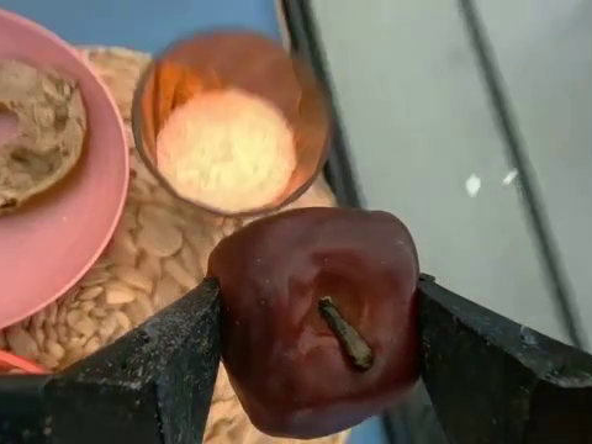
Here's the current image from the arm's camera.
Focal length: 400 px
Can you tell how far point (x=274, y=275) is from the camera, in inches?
3.4
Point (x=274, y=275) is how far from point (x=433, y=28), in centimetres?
167.3
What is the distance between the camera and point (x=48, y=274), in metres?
0.217
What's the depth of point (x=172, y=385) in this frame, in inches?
2.5
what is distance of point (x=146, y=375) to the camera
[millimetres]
56
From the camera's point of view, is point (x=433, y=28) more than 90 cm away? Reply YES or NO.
YES
